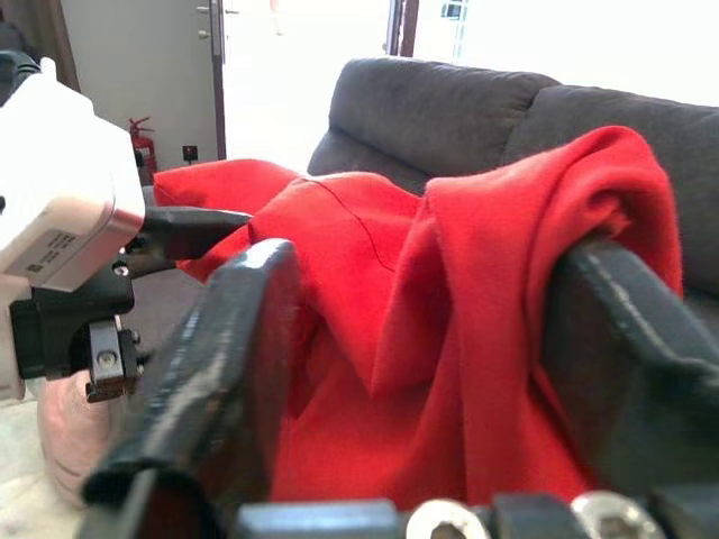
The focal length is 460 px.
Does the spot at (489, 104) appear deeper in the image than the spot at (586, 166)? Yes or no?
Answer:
yes
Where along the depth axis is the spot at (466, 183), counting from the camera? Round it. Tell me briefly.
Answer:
8 cm or so.
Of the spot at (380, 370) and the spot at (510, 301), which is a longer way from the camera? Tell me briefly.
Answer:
The spot at (380, 370) is the more distant one.
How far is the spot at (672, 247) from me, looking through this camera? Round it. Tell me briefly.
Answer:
It's 8 cm away.
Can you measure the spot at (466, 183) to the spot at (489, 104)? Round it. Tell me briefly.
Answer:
Approximately 82 cm.
